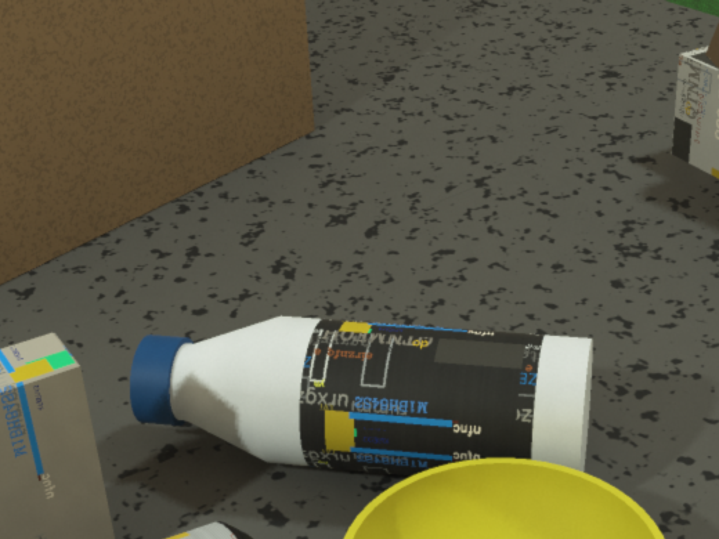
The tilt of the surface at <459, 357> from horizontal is 17 degrees.
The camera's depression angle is 30 degrees.
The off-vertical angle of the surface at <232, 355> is 57 degrees.
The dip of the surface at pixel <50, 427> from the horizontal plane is 90 degrees.
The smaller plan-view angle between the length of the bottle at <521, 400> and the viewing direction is 76 degrees.
